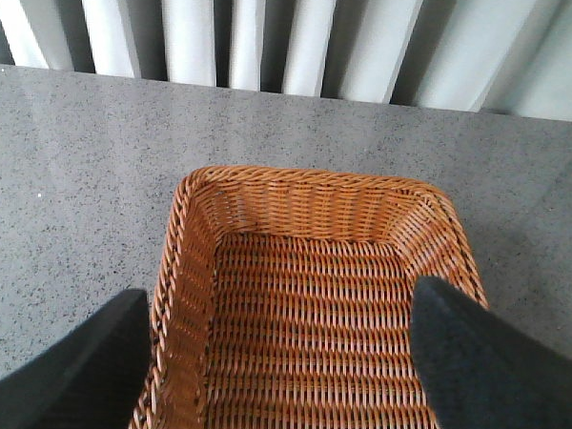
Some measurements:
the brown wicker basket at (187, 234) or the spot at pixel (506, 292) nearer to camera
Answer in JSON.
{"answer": "brown wicker basket at (187, 234)"}
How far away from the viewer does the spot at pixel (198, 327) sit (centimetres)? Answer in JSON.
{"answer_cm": 36.1}
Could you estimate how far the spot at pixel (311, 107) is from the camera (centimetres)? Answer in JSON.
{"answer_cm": 59.2}
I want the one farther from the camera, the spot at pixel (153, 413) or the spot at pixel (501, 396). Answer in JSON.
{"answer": "spot at pixel (153, 413)"}
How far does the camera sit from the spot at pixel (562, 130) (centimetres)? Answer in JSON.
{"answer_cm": 62.8}
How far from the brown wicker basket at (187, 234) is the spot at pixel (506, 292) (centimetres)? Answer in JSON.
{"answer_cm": 30.2}
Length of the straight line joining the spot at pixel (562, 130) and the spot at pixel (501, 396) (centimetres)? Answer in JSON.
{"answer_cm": 66.5}
